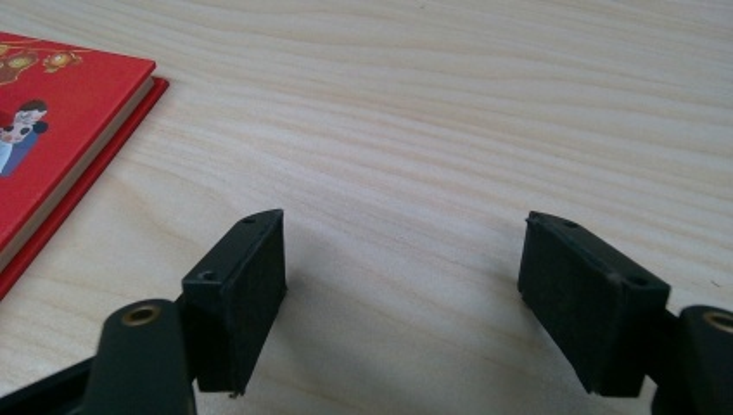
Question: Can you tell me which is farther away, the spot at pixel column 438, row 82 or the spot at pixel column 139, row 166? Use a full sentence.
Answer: Of the spot at pixel column 438, row 82 and the spot at pixel column 139, row 166, the one with the larger depth is the spot at pixel column 438, row 82.

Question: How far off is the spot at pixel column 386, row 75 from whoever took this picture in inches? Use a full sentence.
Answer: The z-distance from the camera to the spot at pixel column 386, row 75 is 5.9in.

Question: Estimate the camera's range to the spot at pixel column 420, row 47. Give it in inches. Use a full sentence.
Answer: The spot at pixel column 420, row 47 appears at a camera distance of 6.2in.

